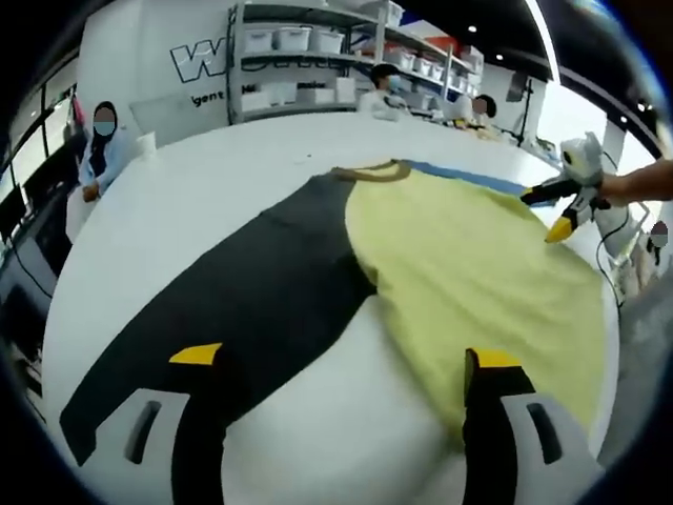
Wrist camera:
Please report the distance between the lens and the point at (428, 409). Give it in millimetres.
96mm.
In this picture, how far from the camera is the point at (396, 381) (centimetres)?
11.1cm.
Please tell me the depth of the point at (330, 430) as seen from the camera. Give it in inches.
3.5in.
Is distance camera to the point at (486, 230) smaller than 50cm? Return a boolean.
True
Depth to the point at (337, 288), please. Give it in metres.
0.152m.
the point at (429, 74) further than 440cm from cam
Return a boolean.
False
